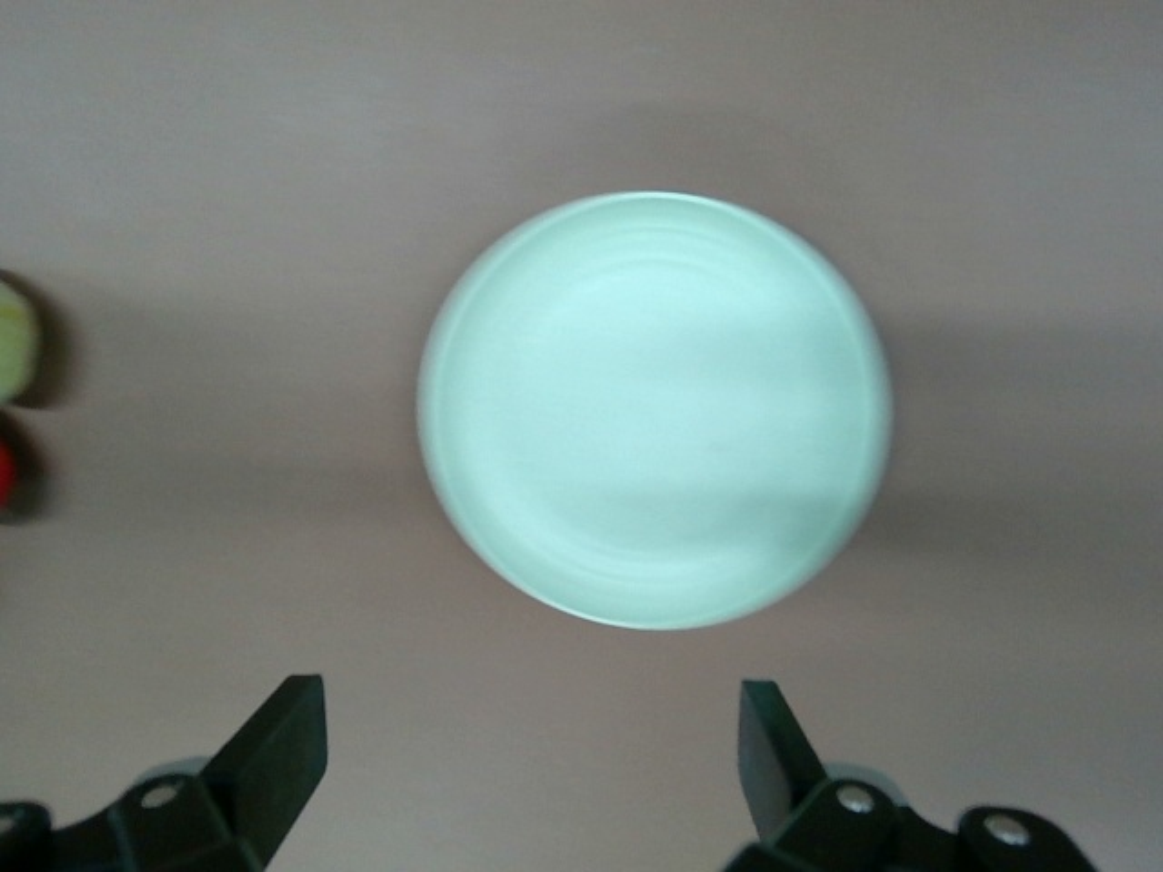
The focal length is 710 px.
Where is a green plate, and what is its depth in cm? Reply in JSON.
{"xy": [655, 409], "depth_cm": 36.7}
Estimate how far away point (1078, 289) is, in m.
0.33
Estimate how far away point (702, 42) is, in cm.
32.1
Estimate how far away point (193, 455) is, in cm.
41.3
